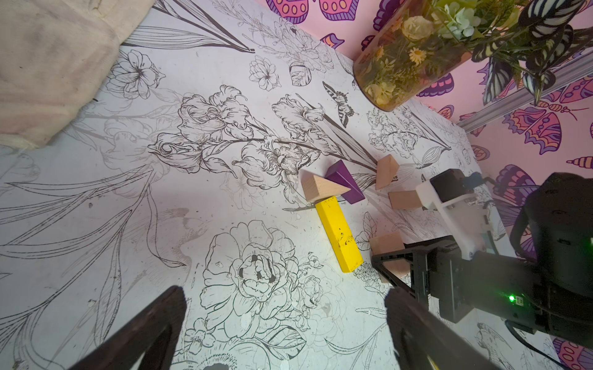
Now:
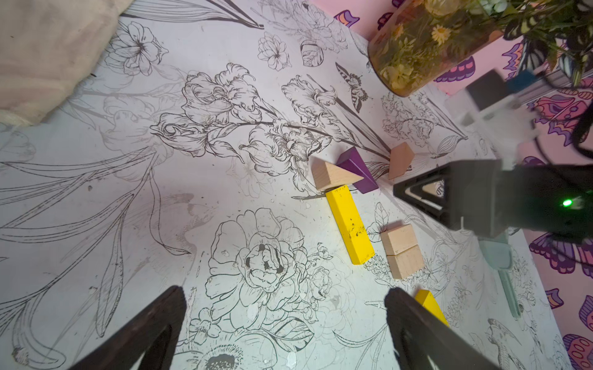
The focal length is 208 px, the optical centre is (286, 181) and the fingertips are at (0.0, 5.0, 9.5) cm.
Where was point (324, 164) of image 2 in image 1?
[313, 177]
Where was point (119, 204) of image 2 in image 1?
[117, 220]
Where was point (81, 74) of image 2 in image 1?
[84, 100]
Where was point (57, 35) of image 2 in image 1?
[62, 65]
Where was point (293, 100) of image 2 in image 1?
[283, 117]
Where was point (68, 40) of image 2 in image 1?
[72, 69]
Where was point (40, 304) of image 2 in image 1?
[41, 318]
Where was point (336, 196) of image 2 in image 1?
[325, 207]
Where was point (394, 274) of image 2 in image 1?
[383, 281]
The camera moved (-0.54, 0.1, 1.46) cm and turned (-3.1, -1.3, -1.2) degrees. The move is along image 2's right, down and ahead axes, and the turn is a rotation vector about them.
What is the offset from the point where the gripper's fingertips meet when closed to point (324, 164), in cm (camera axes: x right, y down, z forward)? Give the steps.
Match in image 1: (313, 177)
Lens distortion: small
Without the rotation = (313, 177) rotated by (3.1, 1.3, 1.2) degrees = (318, 166)
Parallax in x = 318 - 324 = -6 px, too small to triangulate
Depth: about 25.2 cm
Right of the camera: about 4.6 cm
Down from the camera: about -1.9 cm
Offset = (right, down, depth) - fingertips = (4.6, -1.9, 25.2) - (0.0, 5.0, 9.5) = (4.6, -6.9, 15.7) cm
Between the fingers? no
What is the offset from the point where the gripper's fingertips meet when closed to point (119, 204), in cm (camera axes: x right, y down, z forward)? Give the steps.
Match in image 1: (117, 220)
Lens distortion: small
Without the rotation = (117, 220) rotated by (3.1, 1.3, 1.2) degrees = (125, 204)
Parallax in x = 125 - 119 = 6 px, too small to triangulate
Depth: about 16.8 cm
Right of the camera = (x - centre x) * depth / focal length = (119 - 286) * 16.8 / 208 = -13.5 cm
Down from the camera = (y - centre y) * depth / focal length = (204 - 181) * 16.8 / 208 = 1.9 cm
Offset = (right, down, depth) - fingertips = (-13.5, 1.9, 16.8) - (0.0, 5.0, 9.5) = (-13.5, -3.1, 7.3) cm
Between the fingers? no
